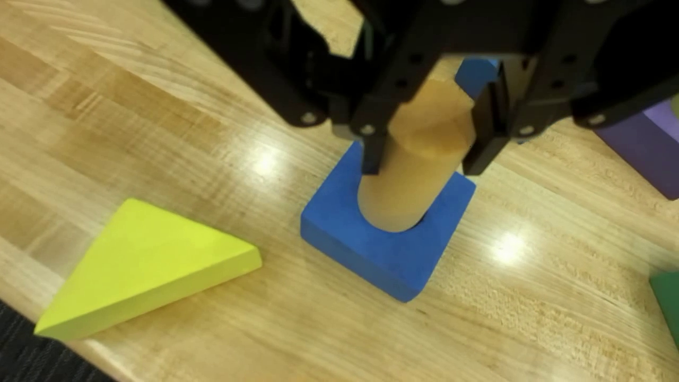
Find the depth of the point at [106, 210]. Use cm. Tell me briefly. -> 23.4cm from the camera.
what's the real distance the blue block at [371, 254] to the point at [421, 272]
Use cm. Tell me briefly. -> I get 2.8cm.
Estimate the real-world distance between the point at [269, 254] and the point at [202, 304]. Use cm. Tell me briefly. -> Around 4.5cm.
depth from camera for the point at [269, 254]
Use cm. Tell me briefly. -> I'd say 23.4cm.
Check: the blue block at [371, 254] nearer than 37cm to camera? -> Yep.
